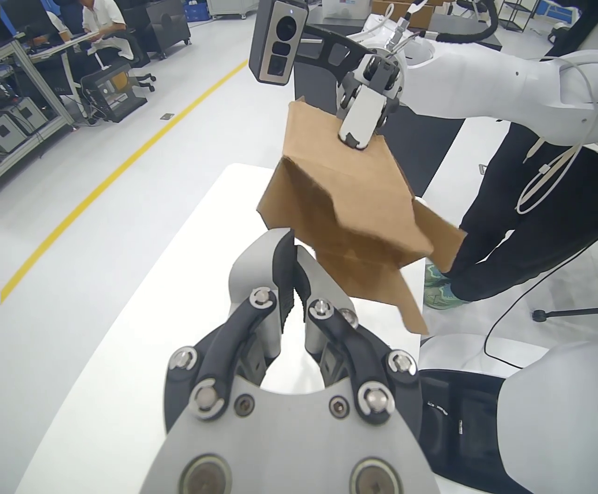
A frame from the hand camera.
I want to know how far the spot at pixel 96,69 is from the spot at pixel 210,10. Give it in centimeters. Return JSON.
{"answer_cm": 381}
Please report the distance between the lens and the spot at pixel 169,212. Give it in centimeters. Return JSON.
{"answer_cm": 152}
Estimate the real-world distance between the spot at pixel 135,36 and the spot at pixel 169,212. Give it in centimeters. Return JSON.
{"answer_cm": 347}
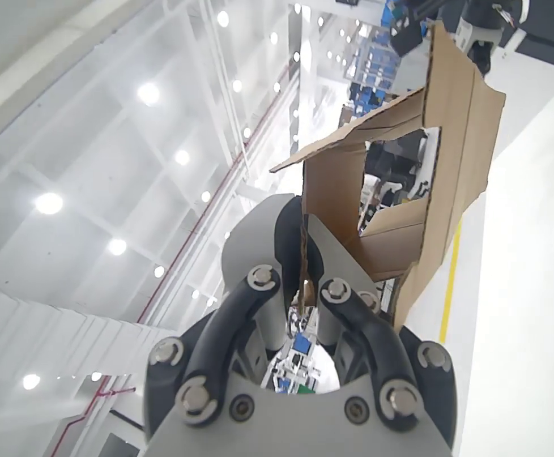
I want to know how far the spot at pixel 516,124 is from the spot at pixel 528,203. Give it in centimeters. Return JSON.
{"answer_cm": 197}
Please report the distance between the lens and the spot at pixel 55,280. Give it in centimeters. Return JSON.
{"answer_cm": 654}
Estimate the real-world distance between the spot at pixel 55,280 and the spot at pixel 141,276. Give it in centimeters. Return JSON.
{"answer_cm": 222}
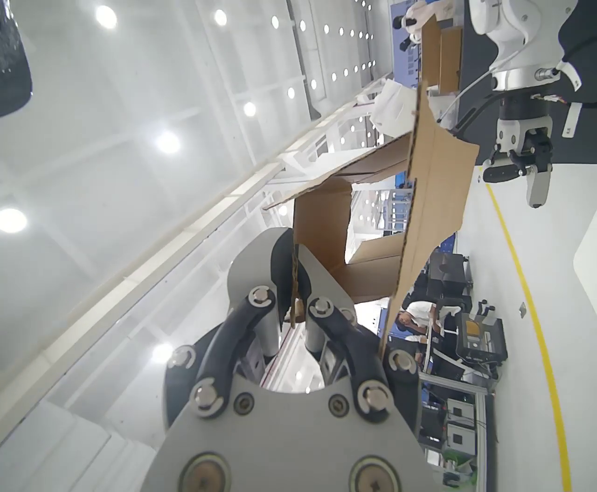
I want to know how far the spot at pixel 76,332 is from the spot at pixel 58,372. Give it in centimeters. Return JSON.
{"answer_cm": 72}
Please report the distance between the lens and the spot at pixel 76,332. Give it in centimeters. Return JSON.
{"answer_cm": 399}
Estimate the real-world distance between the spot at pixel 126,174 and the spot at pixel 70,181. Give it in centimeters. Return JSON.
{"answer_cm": 106}
